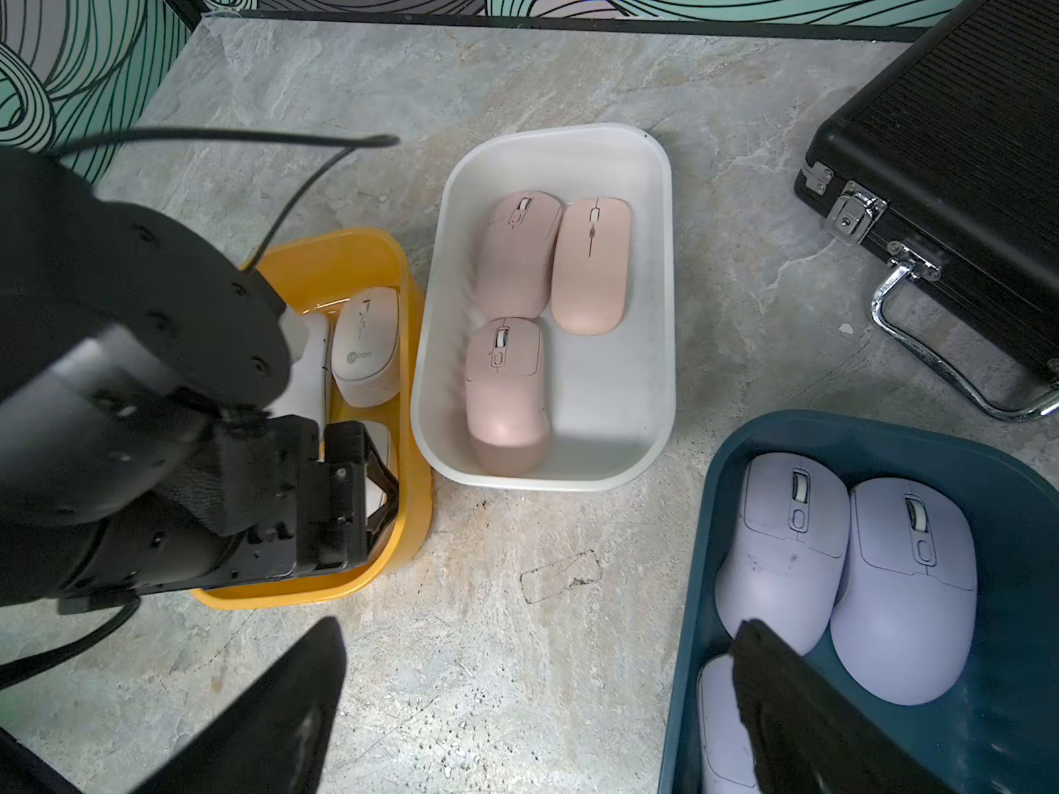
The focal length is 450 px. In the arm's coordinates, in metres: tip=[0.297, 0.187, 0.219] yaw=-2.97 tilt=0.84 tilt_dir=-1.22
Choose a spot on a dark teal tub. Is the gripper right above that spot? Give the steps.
Dark teal tub: at (1040, 549)
Where the gripper would land: (593, 598)
Gap right in the image ≈ 0.220 m
Gap up in the image ≈ 0.026 m
Image right, in the arm's axes = (cos(yaw), sin(yaw)) = (cos(-2.97), sin(-2.97)) = (-0.985, -0.171)
Image up, in the arm's axes = (-sin(yaw), cos(yaw)) = (0.171, -0.985)
Move = gap right × image right + gap up × image up = 0.220 × (-0.985, -0.171) + 0.026 × (0.171, -0.985) = (-0.212, -0.063) m
Goal = tip + move = (0.297, 0.187) + (-0.212, -0.063) = (0.085, 0.124) m
Distance to move = √((-0.212)² + (-0.063)²) = 0.221 m
Lined up (within 0.02 m)? 0.221 ≥ 0.02, so no
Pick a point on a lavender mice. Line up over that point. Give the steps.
Lavender mice: at (780, 544)
Where the gripper would land: (593, 598)
Gap right in the image ≈ 0.106 m
Gap up in the image ≈ 0.029 m
Image right, in the arm's axes = (cos(yaw), sin(yaw)) = (cos(-2.97), sin(-2.97)) = (-0.985, -0.171)
Image up, in the arm's axes = (-sin(yaw), cos(yaw)) = (0.171, -0.985)
Move = gap right × image right + gap up × image up = 0.106 × (-0.985, -0.171) + 0.029 × (0.171, -0.985) = (-0.099, -0.047) m
Goal = tip + move = (0.297, 0.187) + (-0.099, -0.047) = (0.198, 0.140) m
Distance to move = √((-0.099)² + (-0.047)²) = 0.110 m
Lined up to begin with (within 0.02 m)? 0.110 ≥ 0.02, so no
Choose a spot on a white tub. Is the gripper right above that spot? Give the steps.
White tub: at (607, 412)
Where the gripper would land: (593, 598)
Gap right in the image ≈ 0.015 m
Gap up in the image ≈ 0.118 m
Image right, in the arm's axes = (cos(yaw), sin(yaw)) = (cos(-2.97), sin(-2.97)) = (-0.985, -0.171)
Image up, in the arm's axes = (-sin(yaw), cos(yaw)) = (0.171, -0.985)
Move = gap right × image right + gap up × image up = 0.015 × (-0.985, -0.171) + 0.118 × (0.171, -0.985) = (0.005, -0.119) m
Goal = tip + move = (0.297, 0.187) + (0.005, -0.119) = (0.302, 0.068) m
Distance to move = √(0.005² + (-0.119)²) = 0.119 m
Lined up (within 0.02 m)? 0.119 ≥ 0.02, so no
